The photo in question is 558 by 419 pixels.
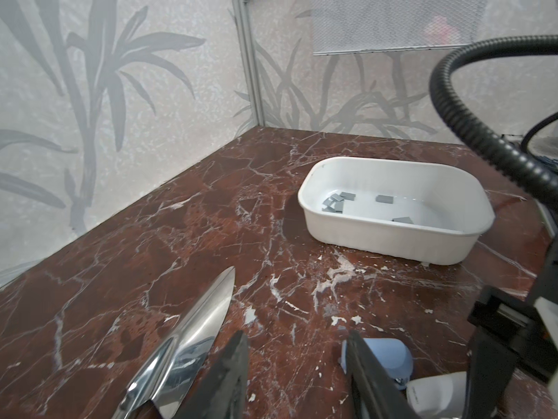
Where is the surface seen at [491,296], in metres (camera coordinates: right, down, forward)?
(0.137, 0.052, 0.140)

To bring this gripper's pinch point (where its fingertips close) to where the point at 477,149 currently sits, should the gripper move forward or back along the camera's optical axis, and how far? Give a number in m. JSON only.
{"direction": "back", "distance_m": 0.029}

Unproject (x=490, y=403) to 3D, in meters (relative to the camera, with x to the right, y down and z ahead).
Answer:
(0.123, 0.105, 0.127)

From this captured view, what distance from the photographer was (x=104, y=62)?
474 mm

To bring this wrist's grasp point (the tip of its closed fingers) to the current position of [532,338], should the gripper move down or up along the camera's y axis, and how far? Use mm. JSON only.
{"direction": "down", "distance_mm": 18}

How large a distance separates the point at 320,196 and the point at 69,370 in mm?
384

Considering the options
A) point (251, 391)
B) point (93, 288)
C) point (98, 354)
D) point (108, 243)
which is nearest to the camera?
point (251, 391)

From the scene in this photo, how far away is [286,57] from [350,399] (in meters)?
0.796

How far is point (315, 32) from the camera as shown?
56.6 cm

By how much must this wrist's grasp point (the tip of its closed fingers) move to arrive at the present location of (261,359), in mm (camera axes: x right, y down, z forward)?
(-24, 93, 151)

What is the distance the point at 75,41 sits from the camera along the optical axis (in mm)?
434

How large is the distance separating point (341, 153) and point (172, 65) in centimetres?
45.8

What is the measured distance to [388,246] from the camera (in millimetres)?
302

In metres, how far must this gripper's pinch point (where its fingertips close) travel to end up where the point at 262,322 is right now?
0.195

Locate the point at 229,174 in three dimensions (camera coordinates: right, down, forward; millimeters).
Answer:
(-115, -77, 568)

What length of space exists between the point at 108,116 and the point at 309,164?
0.423m

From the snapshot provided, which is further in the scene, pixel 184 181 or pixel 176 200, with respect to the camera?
pixel 184 181

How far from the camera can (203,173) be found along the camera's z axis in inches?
23.18

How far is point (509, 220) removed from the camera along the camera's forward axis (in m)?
0.337

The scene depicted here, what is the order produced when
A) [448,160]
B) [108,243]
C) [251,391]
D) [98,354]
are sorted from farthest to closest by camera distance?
[448,160] → [108,243] → [98,354] → [251,391]

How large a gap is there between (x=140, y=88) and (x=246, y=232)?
15.66 inches

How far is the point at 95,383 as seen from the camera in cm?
25.4

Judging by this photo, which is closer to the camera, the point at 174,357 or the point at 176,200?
the point at 174,357

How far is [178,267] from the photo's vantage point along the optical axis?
0.360 m

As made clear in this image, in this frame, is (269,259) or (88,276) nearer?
(269,259)

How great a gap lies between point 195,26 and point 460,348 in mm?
795

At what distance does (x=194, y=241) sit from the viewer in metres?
0.399
